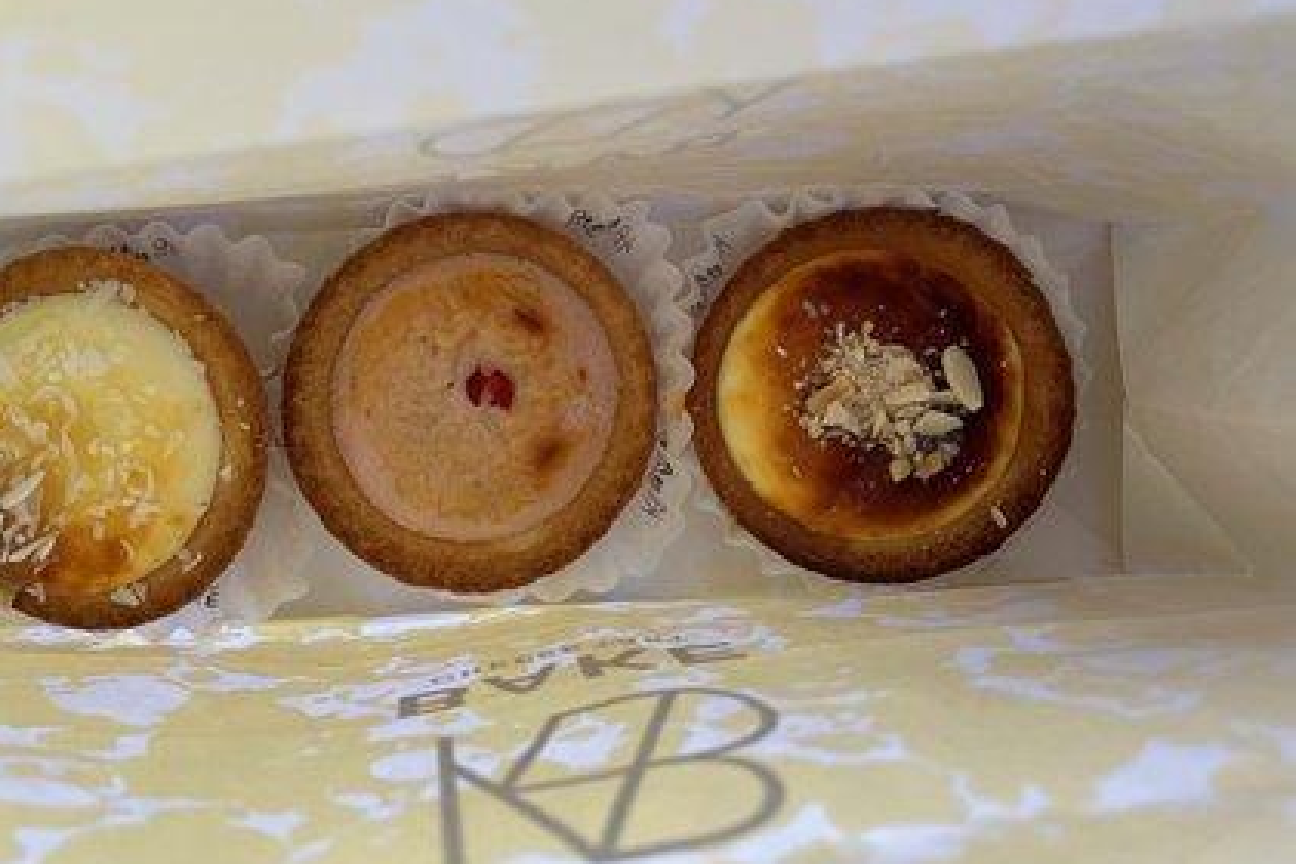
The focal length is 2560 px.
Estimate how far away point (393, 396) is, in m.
0.481
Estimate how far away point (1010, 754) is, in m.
0.347
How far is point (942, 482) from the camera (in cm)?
47.9
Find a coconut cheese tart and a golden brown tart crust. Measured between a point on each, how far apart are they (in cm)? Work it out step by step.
Coconut cheese tart: pixel (97, 436), depth ≈ 46.0 cm
Golden brown tart crust: pixel (223, 390), depth ≈ 46.9 cm
Offset in the image plane ≈ 2.3 cm
Depth offset = 46.9 - 46.0 = 0.9 cm
Distance = √(offset in the image plane² + depth offset²) = √(2.3² + 0.9²) = 2.5 cm
